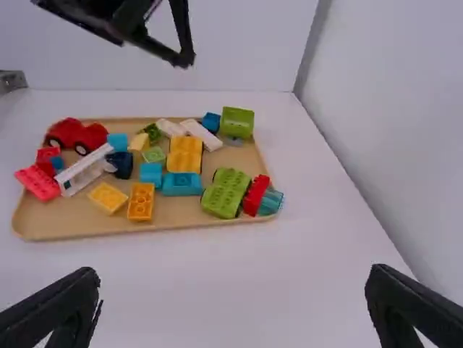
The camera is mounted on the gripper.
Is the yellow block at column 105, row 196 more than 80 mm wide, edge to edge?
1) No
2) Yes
1) No
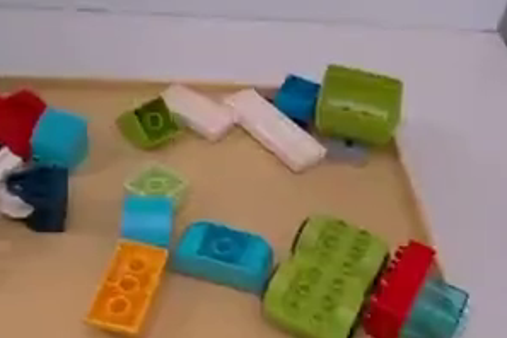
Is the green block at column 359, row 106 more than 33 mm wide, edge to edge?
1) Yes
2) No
1) Yes
